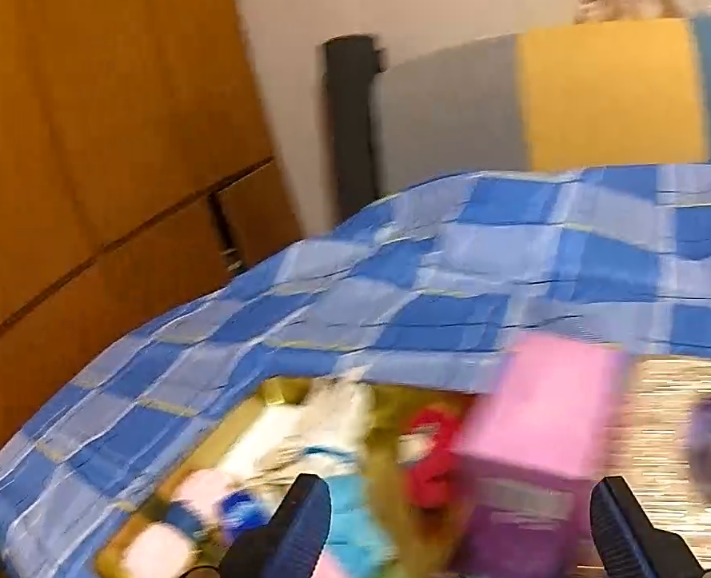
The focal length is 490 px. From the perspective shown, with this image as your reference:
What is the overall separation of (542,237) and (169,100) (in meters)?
1.061

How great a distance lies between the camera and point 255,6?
141.7cm

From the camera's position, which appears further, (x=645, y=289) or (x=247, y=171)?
(x=247, y=171)

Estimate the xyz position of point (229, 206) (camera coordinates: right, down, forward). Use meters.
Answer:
(-0.373, -0.244, 1.403)

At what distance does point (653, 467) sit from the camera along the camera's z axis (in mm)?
186

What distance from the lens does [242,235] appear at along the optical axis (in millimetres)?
1444

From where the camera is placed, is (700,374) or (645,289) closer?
(700,374)

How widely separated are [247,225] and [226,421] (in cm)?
107.8

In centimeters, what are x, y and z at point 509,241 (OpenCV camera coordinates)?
(22.1, -7.3, 69.2)

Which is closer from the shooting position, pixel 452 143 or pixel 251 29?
pixel 452 143

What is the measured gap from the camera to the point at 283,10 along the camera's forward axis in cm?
138.1

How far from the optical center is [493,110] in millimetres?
1000

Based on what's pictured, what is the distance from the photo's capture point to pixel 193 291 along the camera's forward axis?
1.299 m

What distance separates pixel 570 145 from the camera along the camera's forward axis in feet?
3.011

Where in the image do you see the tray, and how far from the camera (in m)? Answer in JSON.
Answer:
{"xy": [143, 572], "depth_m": 0.322}

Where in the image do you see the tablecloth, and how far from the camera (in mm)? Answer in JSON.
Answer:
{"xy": [703, 272], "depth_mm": 540}

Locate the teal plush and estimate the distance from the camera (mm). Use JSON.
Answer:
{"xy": [343, 560], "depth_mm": 261}

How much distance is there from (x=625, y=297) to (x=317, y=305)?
42.8 cm

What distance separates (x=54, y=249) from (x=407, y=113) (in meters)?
0.864

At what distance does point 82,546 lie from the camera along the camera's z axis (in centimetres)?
41.4
